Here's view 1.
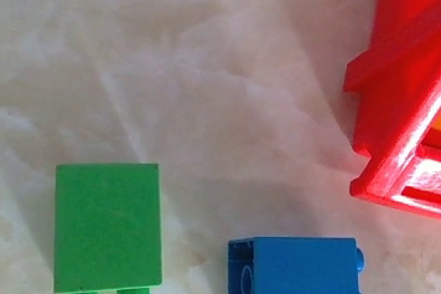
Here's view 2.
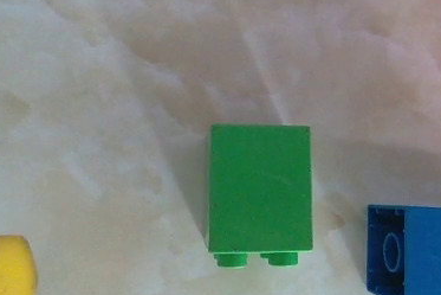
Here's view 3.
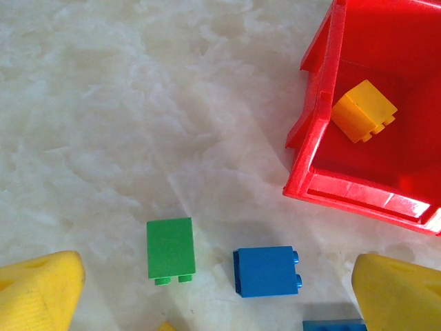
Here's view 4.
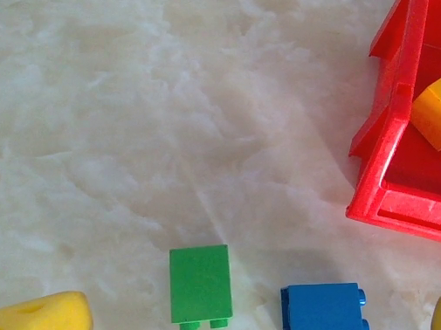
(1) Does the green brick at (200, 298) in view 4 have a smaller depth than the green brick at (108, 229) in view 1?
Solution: Nope
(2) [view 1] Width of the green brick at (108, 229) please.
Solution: 31mm
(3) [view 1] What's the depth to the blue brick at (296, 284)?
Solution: 162mm
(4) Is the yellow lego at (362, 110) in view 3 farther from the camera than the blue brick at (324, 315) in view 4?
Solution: Yep
